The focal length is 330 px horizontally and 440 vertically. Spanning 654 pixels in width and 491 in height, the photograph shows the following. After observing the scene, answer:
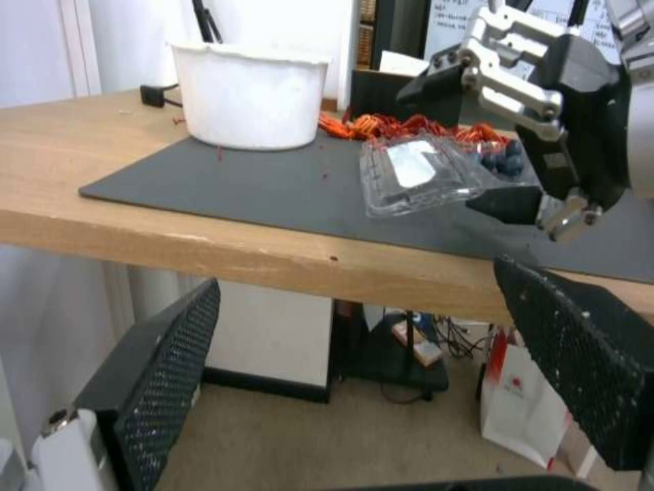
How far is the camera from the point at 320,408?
1.14 meters

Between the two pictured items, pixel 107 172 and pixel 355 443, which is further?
pixel 355 443

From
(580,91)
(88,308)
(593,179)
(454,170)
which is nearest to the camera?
(580,91)

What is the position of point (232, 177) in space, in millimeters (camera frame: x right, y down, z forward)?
(-98, -55, 344)

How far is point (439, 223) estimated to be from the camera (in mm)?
295

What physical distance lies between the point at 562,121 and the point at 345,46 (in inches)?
27.17

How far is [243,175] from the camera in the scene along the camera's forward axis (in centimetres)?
35.1

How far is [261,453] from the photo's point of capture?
3.280 feet

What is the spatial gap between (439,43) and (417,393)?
1.80m

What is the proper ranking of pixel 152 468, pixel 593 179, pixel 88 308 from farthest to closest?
pixel 88 308, pixel 593 179, pixel 152 468

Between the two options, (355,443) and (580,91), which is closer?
(580,91)

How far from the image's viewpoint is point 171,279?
3.422ft

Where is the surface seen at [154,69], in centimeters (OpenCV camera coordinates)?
(-45.6, -35.4, 87.0)

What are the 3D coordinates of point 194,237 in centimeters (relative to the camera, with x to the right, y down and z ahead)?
(-9.6, -0.5, 23.9)

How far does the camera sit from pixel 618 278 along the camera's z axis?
24.1 cm

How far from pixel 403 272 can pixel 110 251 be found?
216 mm

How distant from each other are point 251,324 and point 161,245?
2.898 ft

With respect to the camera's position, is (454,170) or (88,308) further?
(88,308)

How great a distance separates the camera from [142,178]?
1.044 feet

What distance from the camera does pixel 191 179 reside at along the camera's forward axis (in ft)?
1.08

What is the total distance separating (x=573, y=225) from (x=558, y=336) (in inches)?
6.05

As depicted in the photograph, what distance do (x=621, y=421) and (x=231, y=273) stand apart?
0.712ft

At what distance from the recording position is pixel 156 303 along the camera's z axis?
3.532 feet
